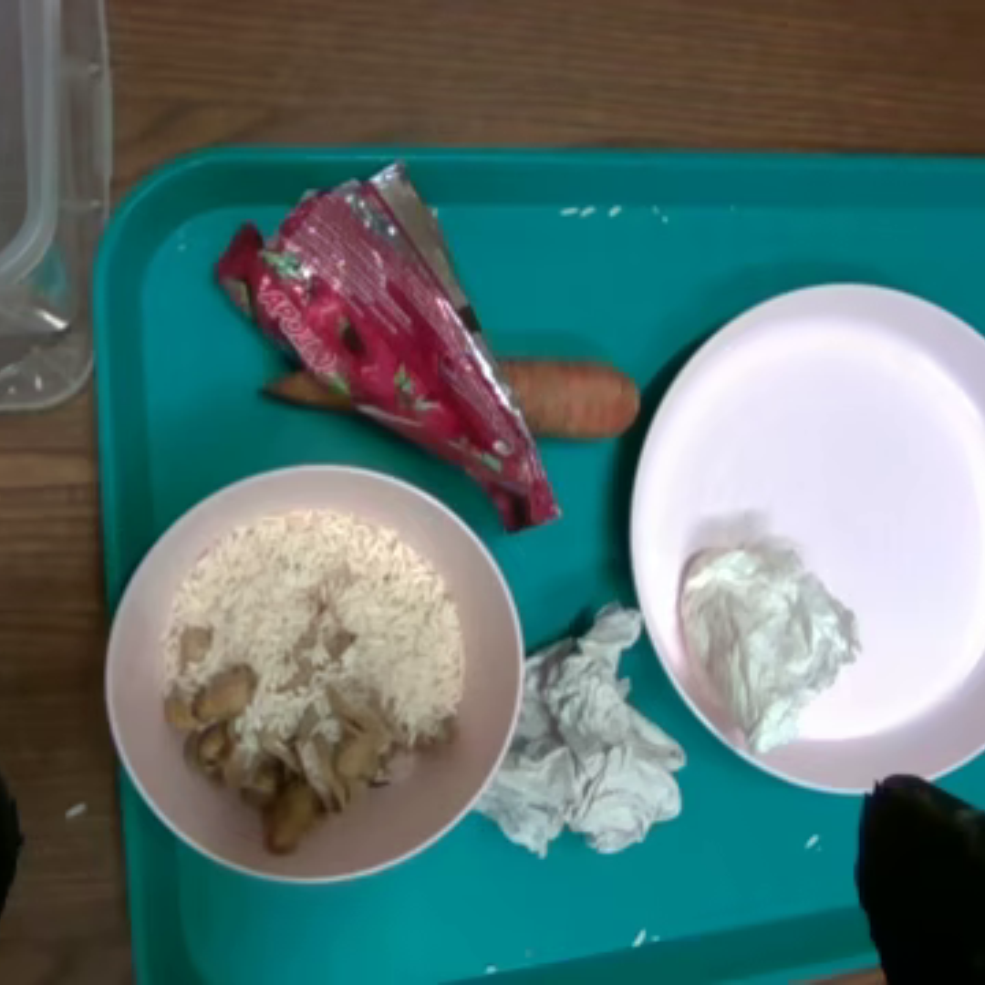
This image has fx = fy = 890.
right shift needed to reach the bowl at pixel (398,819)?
No.

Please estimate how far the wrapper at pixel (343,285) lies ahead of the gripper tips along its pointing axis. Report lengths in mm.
~212 mm.

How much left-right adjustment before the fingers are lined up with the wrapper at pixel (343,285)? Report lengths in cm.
3 cm to the left.

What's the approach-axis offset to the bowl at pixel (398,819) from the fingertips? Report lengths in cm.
~13 cm.

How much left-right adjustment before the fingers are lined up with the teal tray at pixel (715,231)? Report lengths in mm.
106 mm to the right.

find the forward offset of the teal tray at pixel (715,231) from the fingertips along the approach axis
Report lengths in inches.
~11 in.

